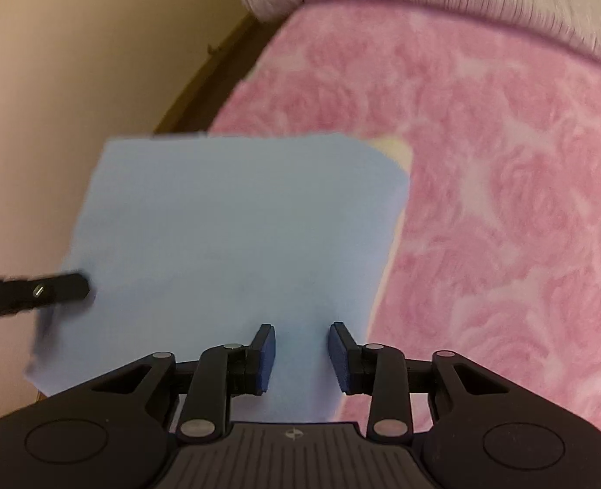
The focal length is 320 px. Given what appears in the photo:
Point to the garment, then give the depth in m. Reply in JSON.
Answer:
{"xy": [233, 247], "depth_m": 0.195}

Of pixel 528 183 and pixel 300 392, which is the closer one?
pixel 300 392

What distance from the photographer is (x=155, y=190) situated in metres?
0.22

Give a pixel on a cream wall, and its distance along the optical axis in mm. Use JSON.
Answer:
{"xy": [58, 73], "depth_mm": 650}

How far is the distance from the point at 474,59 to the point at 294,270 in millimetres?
397

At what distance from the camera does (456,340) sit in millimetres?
223

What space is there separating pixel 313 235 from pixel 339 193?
0.04 meters

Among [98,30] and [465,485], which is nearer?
[465,485]

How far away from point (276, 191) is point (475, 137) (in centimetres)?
23.7

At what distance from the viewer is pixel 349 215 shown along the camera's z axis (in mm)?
206

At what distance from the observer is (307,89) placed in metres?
0.37

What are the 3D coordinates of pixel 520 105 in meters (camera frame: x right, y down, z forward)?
(0.270, -0.175, 0.306)

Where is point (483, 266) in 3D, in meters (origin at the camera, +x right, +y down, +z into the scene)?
(0.155, 0.017, 0.244)

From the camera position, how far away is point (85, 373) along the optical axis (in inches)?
6.52

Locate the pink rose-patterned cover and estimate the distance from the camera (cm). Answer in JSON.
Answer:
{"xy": [515, 181], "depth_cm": 27.2}

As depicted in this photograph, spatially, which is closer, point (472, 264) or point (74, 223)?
point (472, 264)

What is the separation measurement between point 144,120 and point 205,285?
3.582 feet

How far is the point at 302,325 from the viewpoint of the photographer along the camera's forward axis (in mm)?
157

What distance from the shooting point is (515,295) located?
22.8cm

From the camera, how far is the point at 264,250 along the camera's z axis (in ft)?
0.63
